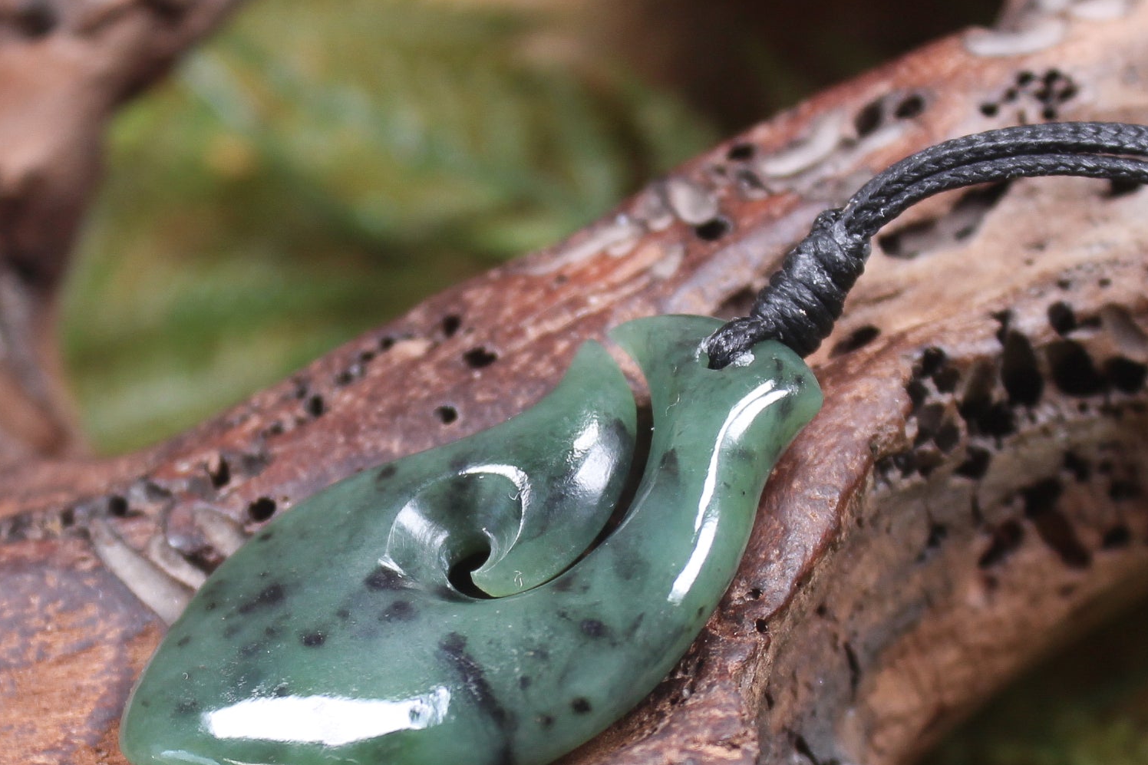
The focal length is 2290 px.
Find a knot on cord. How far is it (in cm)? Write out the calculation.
Pixel: (799, 294)
Edge pixels: (717, 368), (857, 235)
Size in the image = sqrt((857 - 717)^2 + (368 - 235)^2) = 193 px
True size: about 1.0 cm
Depth = focal length * true size / size in the image = 2290 * 1.0 / 193 = 11.9 cm
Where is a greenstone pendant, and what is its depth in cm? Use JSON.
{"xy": [473, 592], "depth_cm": 12.2}
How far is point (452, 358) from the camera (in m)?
0.133
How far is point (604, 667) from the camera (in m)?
0.113
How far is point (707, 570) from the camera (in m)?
0.115
